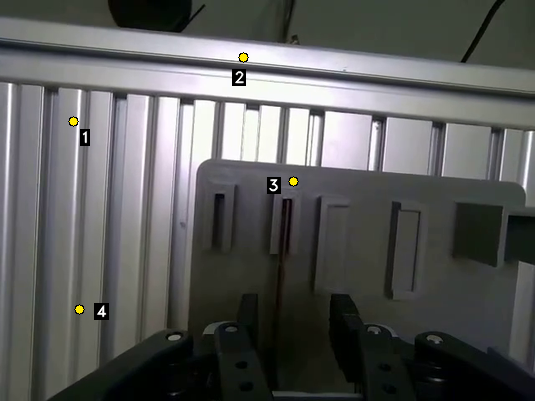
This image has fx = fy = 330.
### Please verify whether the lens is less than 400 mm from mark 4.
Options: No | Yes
Yes

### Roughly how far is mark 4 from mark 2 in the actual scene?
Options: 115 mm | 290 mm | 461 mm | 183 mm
183 mm

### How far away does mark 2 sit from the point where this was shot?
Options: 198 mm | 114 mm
198 mm

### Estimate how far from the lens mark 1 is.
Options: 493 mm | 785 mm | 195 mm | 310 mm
195 mm

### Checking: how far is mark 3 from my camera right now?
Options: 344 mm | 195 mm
195 mm

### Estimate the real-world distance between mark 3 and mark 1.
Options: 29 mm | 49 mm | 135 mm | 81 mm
135 mm

